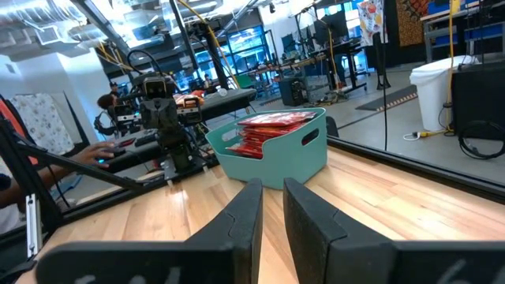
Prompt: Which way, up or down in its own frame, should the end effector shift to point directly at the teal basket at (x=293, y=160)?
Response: Down.

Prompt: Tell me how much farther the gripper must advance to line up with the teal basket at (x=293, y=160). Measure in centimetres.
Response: About 34.0 centimeters.

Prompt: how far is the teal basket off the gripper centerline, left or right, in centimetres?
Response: 7.0 centimeters right.

